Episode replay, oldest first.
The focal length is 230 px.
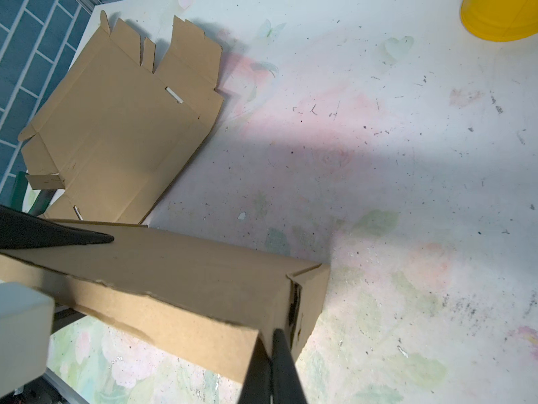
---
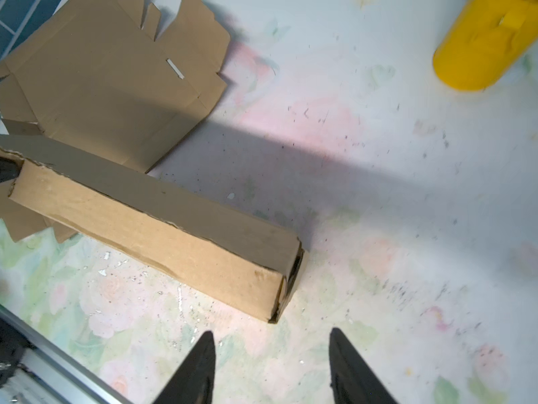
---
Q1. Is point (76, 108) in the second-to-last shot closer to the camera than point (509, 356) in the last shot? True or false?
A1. false

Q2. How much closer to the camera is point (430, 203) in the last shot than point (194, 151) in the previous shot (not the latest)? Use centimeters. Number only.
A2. 6.2

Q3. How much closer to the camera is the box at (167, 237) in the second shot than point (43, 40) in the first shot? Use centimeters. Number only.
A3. 40.2

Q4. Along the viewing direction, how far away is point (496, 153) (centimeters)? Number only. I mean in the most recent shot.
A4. 30.6

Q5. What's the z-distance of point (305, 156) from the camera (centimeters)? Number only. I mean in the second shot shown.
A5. 34.8

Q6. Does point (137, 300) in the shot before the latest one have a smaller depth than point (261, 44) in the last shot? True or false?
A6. true

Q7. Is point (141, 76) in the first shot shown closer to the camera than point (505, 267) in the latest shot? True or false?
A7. false

